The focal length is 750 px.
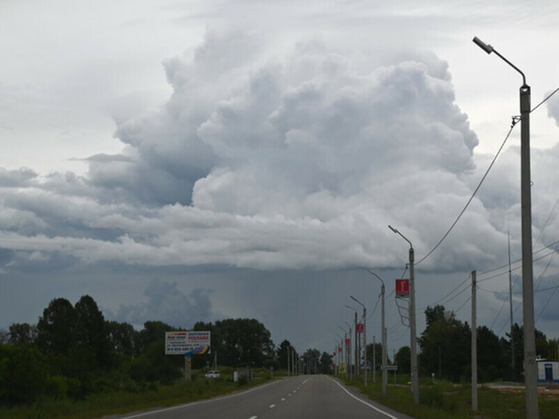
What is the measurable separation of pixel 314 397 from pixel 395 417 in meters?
18.9

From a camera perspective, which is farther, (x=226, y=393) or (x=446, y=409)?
(x=226, y=393)

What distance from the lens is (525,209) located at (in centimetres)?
1786

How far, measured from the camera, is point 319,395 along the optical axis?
4960 cm

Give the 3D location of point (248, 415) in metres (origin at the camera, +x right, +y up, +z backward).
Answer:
(-1.14, -7.55, -27.40)

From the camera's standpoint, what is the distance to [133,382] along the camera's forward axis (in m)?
67.2

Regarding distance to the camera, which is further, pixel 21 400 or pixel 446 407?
pixel 21 400

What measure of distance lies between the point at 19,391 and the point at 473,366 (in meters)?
24.8

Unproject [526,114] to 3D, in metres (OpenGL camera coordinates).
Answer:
(6.03, 2.33, -18.25)

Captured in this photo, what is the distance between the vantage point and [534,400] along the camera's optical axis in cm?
1709

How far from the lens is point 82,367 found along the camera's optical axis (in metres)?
63.5

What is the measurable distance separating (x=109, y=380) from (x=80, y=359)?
11.6 feet

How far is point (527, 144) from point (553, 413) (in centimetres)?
2194

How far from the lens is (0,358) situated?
4188cm

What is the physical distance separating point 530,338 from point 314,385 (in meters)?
62.7

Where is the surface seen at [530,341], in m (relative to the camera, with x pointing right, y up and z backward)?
(5.90, -3.11, -17.54)

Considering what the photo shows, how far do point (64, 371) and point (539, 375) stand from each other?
4886cm

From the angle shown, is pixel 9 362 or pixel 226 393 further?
pixel 226 393

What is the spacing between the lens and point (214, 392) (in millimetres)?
60671

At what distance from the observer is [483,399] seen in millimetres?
47174

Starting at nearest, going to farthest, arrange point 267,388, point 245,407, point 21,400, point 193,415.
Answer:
1. point 193,415
2. point 245,407
3. point 21,400
4. point 267,388

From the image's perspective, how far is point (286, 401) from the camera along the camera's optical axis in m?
40.4

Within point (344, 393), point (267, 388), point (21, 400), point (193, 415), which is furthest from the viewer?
point (267, 388)
